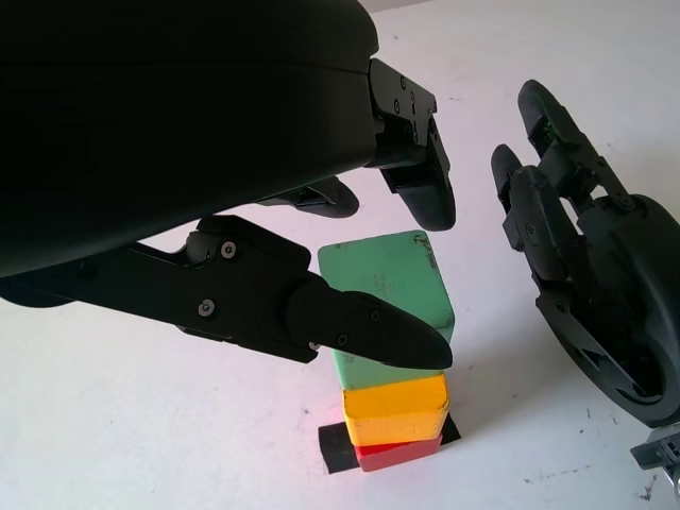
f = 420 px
Prompt: closest to cam between point (278, 428) and point (596, 133)? Reply in plain English.
Response: Measured from the camera, the closer of point (278, 428) and point (596, 133) is point (278, 428).

Prompt: Camera distance of point (486, 72)? Reply in plain English.
Response: The estimated depth of point (486, 72) from the camera is 41.4 centimeters.

Prompt: Can you tell if point (353, 480) is more than 58 centimeters away from the camera? Answer yes or no.
Response: No

Prompt: Straight-line distance, point (353, 480) to point (596, 133)? Reply in plain English.
Response: The Euclidean distance from point (353, 480) to point (596, 133) measures 34.9 centimeters.

Prompt: How far off is point (504, 51) from whoever took this picture? Reply in plain English.
Response: The z-distance from the camera to point (504, 51) is 42.5 centimeters.

Prompt: How far from point (486, 72) is point (278, 428)? Reply in plain English.
Response: The 3D distance between point (278, 428) and point (486, 72) comes to 37.6 centimeters.

